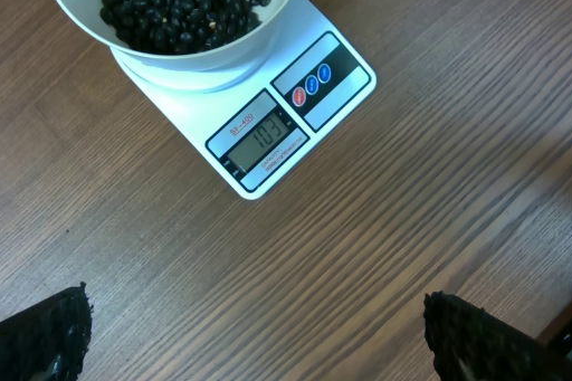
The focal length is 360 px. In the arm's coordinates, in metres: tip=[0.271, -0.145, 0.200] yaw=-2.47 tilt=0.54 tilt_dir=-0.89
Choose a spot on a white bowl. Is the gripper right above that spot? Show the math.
White bowl: pixel (232, 51)
Spot straight below the gripper: (268, 242)
Gap right in the picture ~ -0.023 m
Gap up in the picture ~ 0.125 m
Picture right, in the arm's axes = (cos(yaw), sin(yaw)) = (cos(-2.47), sin(-2.47)) = (-0.783, -0.622)
Picture up, in the arm's axes = (-sin(yaw), cos(yaw)) = (0.622, -0.783)
Move = gap right * picture right + gap up * picture up = -0.023 * (-0.783, -0.622) + 0.125 * (0.622, -0.783) = (0.096, -0.084) m
New position = tip + move = (0.271, -0.145) + (0.096, -0.084) = (0.367, -0.229) m
Length of the move = sqrt(0.096**2 + (-0.084)**2) = 0.128 m
Lined up (within 0.02 m)? 0.128 >= 0.02, so no
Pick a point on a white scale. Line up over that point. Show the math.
White scale: pixel (277, 101)
Spot straight below the gripper: (268, 242)
Gap right in the picture ~ 0.007 m
Gap up in the picture ~ 0.115 m
Picture right, in the arm's axes = (cos(yaw), sin(yaw)) = (cos(-2.47), sin(-2.47)) = (-0.783, -0.622)
Picture up, in the arm's axes = (-sin(yaw), cos(yaw)) = (0.622, -0.783)
Move = gap right * picture right + gap up * picture up = 0.007 * (-0.783, -0.622) + 0.115 * (0.622, -0.783) = (0.066, -0.094) m
New position = tip + move = (0.271, -0.145) + (0.066, -0.094) = (0.337, -0.239) m
Length of the move = sqrt(0.066**2 + (-0.094)**2) = 0.115 m
Already lined up (within 0.02 m)? 0.115 >= 0.02, so no
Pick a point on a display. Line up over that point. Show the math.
Display: pixel (267, 134)
Spot straight below the gripper: (268, 242)
Gap right in the picture ~ -0.002 m
Gap up in the picture ~ 0.088 m
Picture right, in the arm's axes = (cos(yaw), sin(yaw)) = (cos(-2.47), sin(-2.47)) = (-0.783, -0.622)
Picture up, in the arm's axes = (-sin(yaw), cos(yaw)) = (0.622, -0.783)
Move = gap right * picture right + gap up * picture up = -0.002 * (-0.783, -0.622) + 0.088 * (0.622, -0.783) = (0.056, -0.068) m
New position = tip + move = (0.271, -0.145) + (0.056, -0.068) = (0.327, -0.213) m
Length of the move = sqrt(0.056**2 + (-0.068)**2) = 0.088 m
Already lined up (within 0.02 m)? 0.088 >= 0.02, so no
